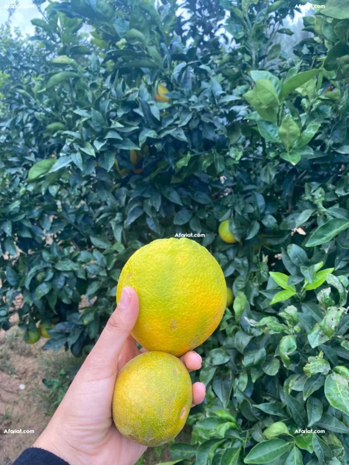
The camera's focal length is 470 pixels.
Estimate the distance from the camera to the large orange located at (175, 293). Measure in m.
around 0.352 metres
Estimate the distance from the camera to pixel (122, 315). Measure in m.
around 0.362 metres
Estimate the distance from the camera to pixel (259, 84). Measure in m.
around 0.438 metres
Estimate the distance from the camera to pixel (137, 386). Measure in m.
around 0.350 metres
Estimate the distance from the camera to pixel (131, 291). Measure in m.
around 0.358 metres
